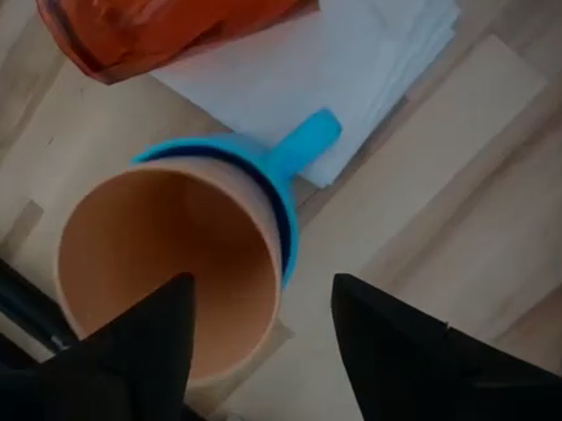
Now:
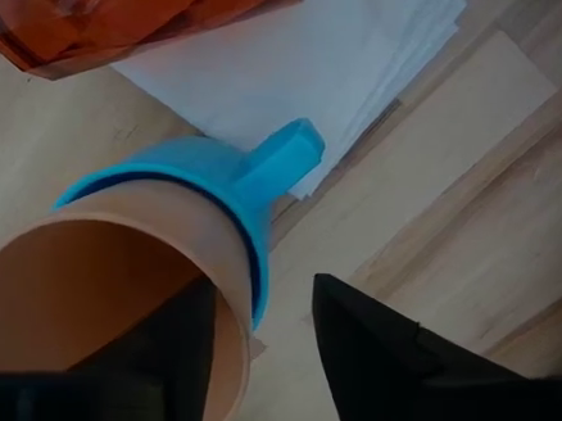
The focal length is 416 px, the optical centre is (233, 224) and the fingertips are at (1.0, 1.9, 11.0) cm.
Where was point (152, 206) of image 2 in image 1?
[203, 165]
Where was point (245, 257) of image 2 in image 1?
[276, 227]
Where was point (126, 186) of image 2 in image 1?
[179, 157]
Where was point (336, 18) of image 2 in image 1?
[348, 26]
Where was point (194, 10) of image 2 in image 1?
[228, 21]
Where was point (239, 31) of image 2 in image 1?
[263, 42]
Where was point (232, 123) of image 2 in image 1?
[259, 121]
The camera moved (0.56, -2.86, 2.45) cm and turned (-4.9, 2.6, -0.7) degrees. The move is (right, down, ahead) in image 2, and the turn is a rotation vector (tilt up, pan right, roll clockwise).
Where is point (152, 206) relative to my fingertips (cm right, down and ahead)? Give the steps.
In image 1: (203, 165)
Lens distortion: small
With the camera's turn undone = (203, 165) rotated by (4.9, -2.6, 0.7) degrees = (184, 127)
Disparity in y = 127 − 206 = -79 px
Pixels from centre = 127 − 224 = -97 px
Depth = (focal length × move down − pixels from centre × move ahead) ÷ disparity = (416 × (-2.86) − (-97) × 2.45) ÷ (-79) = (-1189.76 − (-237.65)) ÷ (-79) = -952.11 ÷ (-79) = 12.1 cm
Right of the camera = (x − centre x) × depth ÷ focal length = (152 − 233) × 12.1 ÷ 416 = -2.4 cm
Down from the camera = (y − centre y) × depth ÷ focal length = (206 − 224) × 12.1 ÷ 416 = -0.5 cm
Offset = (right, down, depth) − fingertips = (-2.4, -0.5, 12.1) − (1.0, 1.9, 11.0) = (-3.4, -2.4, 1.1) cm
Between the fingers? no
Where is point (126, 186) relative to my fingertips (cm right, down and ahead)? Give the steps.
In image 1: (179, 157)
Lens distortion: small
With the camera's turn undone = (179, 157) rotated by (4.9, -2.6, 0.7) degrees = (160, 118)
Disparity in y = 118 − 186 = -68 px
Pixels from centre = 118 − 224 = -106 px
Depth = (focal length × move down − pixels from centre × move ahead) ÷ disparity = (416 × (-2.86) − (-106) × 2.45) ÷ (-68) = (-1189.76 − (-259.7)) ÷ (-68) = -930.06 ÷ (-68) = 13.7 cm
Right of the camera = (x − centre x) × depth ÷ focal length = (126 − 233) × 13.7 ÷ 416 = -3.5 cm
Down from the camera = (y − centre y) × depth ÷ focal length = (186 − 224) × 13.7 ÷ 416 = -1.3 cm
Offset = (right, down, depth) − fingertips = (-3.5, -1.3, 13.7) − (1.0, 1.9, 11.0) = (-4.5, -3.2, 2.7) cm
Between the fingers? no
